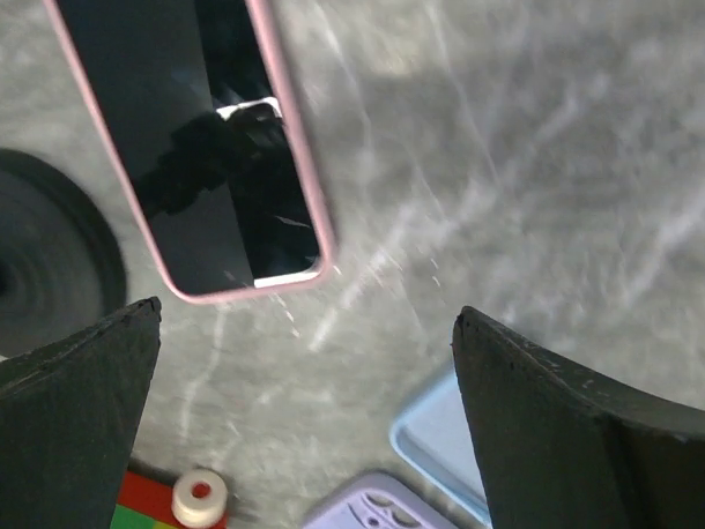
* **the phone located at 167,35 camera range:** 17.1 centimeters.
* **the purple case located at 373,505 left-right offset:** 3.0 centimeters right.
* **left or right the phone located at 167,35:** Left.
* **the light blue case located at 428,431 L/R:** Right.
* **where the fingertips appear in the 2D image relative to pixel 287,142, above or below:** Below.
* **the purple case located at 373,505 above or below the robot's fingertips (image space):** Below.
